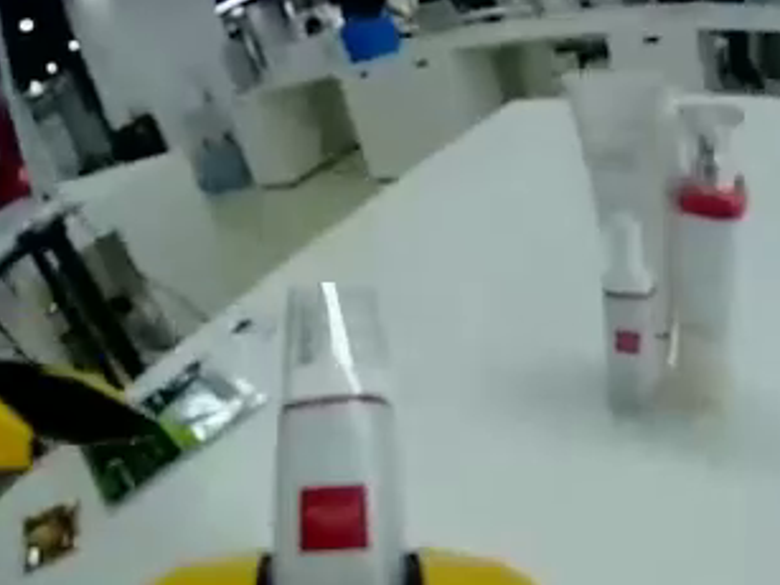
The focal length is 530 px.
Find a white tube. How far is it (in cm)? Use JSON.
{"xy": [334, 522], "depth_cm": 10.4}
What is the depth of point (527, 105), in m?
0.949
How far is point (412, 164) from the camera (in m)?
2.891
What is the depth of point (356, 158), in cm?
377.4
